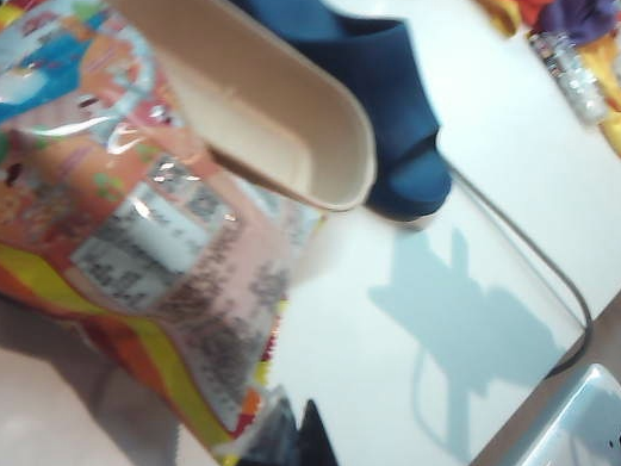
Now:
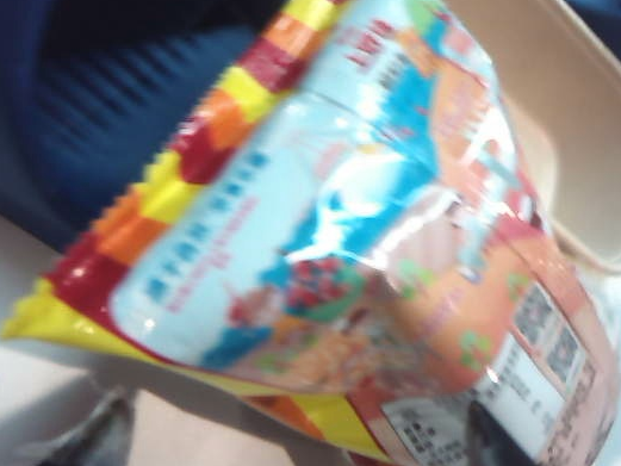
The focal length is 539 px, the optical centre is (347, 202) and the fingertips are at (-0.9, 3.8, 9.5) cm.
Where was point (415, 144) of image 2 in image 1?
[62, 71]
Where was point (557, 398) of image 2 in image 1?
[200, 232]
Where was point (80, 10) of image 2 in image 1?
out of view
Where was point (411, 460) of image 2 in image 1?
[102, 296]
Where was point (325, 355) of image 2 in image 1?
out of view
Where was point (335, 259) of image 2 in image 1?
out of view
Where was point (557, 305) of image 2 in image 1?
[189, 170]
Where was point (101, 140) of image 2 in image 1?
out of view
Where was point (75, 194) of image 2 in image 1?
out of view
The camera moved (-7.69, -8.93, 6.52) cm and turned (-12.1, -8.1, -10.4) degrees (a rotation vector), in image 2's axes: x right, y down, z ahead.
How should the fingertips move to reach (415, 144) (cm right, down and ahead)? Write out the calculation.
In image 1: (62, 71)
Lens distortion: small
Without the rotation = (62, 71) rotated by (12.1, 8.1, 10.4) degrees = (172, -91)
Parallax in x = 172 - 415 = -243 px
Pixels from centre = 172 - 347 = -175 px
Depth = (focal length · move right - pixels from centre · move ahead) / parallax = (539 · (-7.69) - (-175) · 6.52) / (-243) = (-4144.91 - (-1141)) / (-243) = -3003.91 / (-243) = 12.4 cm
Right of the camera = (x - centre x) · depth / focal length = (415 - 347) · 12.4 / 539 = 1.6 cm
Down from the camera = (y - centre y) · depth / focal length = (144 - 202) · 12.4 / 539 = -1.3 cm
From the fingertips = (right, down, depth) - fingertips = (1.6, -1.3, 12.4) - (-0.9, 3.8, 9.5) = (2.5, -5.1, 2.9) cm
Would the fingertips close on that exact spot? no
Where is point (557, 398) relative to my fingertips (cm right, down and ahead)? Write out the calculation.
In image 1: (200, 232)
Lens distortion: small
Without the rotation = (200, 232) rotated by (12.1, 8.1, 10.4) degrees = (285, 99)
Parallax in y = 99 - 398 = -299 px
Pixels from centre = 99 - 202 = -103 px
Depth = (focal length · move down - pixels from centre · move ahead) / parallax = (539 · (-8.93) - (-103) · 6.52) / (-299) = (-4813.27 - (-671.56)) / (-299) = -4141.71 / (-299) = 13.9 cm
Right of the camera = (x - centre x) · depth / focal length = (557 - 347) · 13.9 / 539 = 5.4 cm
Down from the camera = (y - centre y) · depth / focal length = (398 - 202) · 13.9 / 539 = 5.1 cm
From the fingertips = (right, down, depth) - fingertips = (5.4, 5.1, 13.9) - (-0.9, 3.8, 9.5) = (6.3, 1.3, 4.4) cm
Would the fingertips close on that exact spot? no
